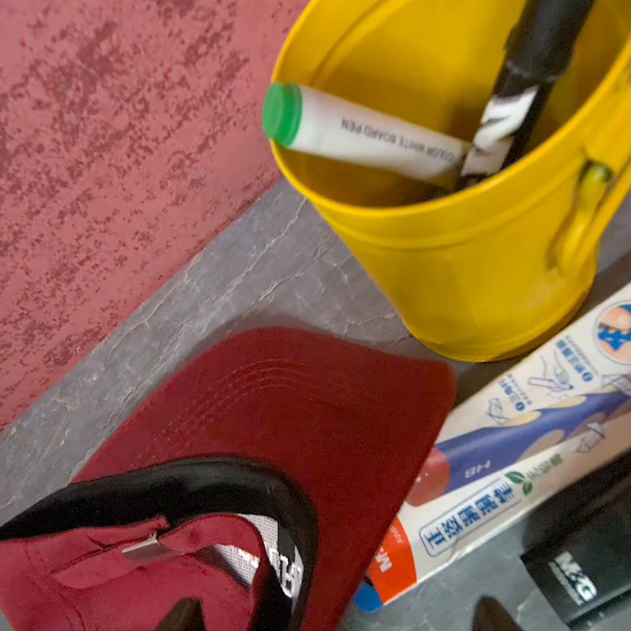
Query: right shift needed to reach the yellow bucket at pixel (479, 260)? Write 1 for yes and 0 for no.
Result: 1
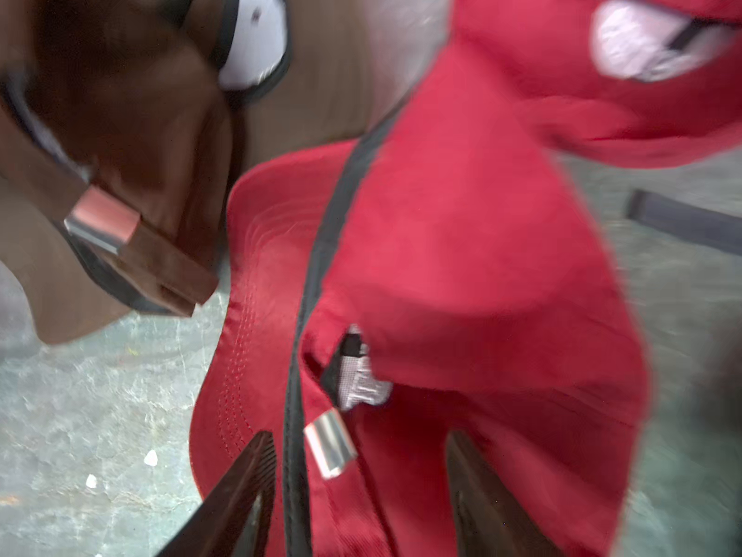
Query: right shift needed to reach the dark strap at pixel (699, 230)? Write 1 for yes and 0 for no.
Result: 1
